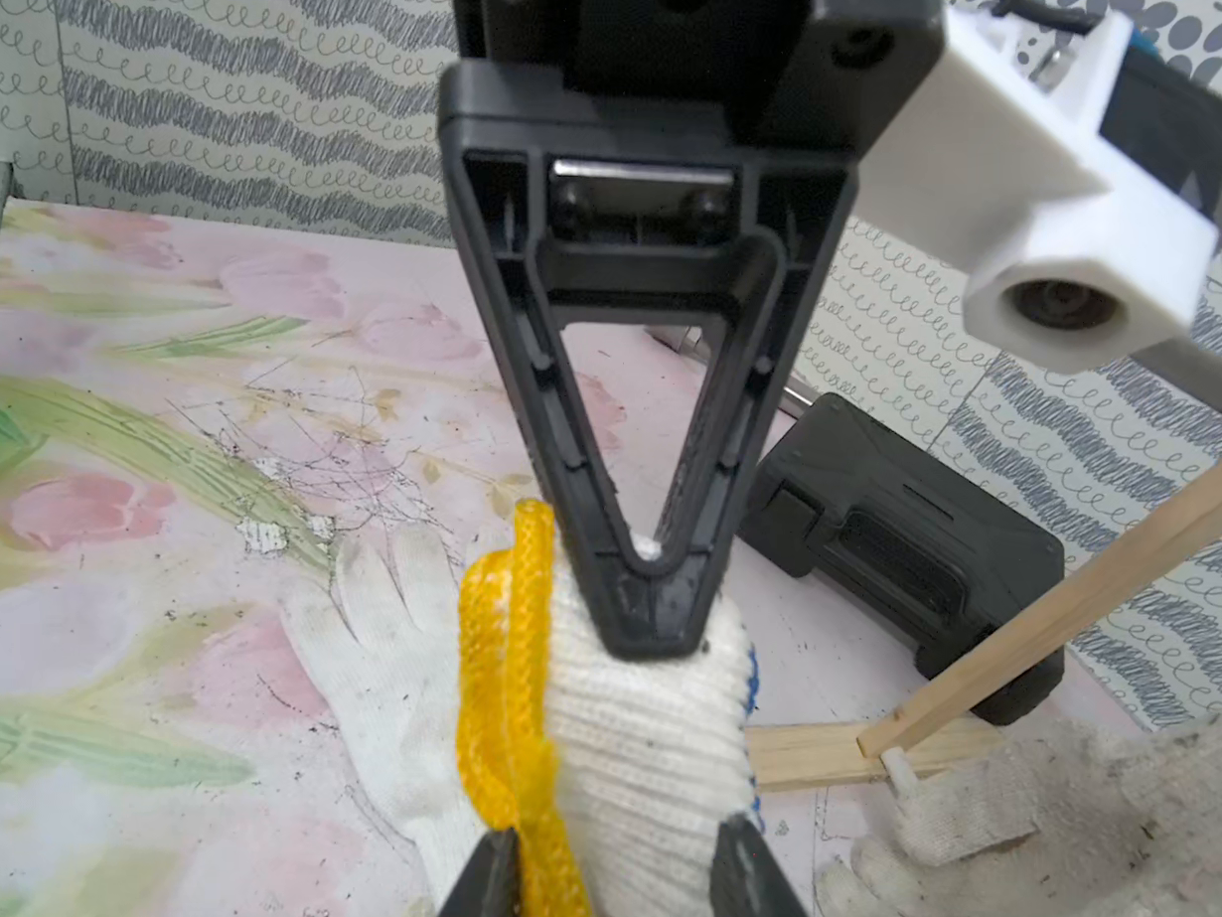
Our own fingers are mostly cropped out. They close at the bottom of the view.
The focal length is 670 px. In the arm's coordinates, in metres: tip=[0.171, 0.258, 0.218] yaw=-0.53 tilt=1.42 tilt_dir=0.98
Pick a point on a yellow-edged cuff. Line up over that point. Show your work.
Yellow-edged cuff: at (521, 723)
Going straight down, the gripper lands at: (612, 861)
Gap right in the image ≈ -0.017 m
Gap up in the image ≈ 0.011 m
Image right, in the arm's axes = (cos(yaw), sin(yaw)) = (cos(-0.53), sin(-0.53)) = (0.863, -0.506)
Image up, in the arm's axes = (-sin(yaw), cos(yaw)) = (0.506, 0.863)
Move = gap right × image right + gap up × image up = -0.017 × (0.863, -0.506) + 0.011 × (0.506, 0.863) = (-0.009, 0.018) m
New position = tip + move = (0.171, 0.258) + (-0.009, 0.018) = (0.162, 0.276) m
Distance to move = √((-0.009)² + 0.018²) = 0.02012 m
Lined up before the move (within 0.02 m)? 0.02012 ≥ 0.02, so no
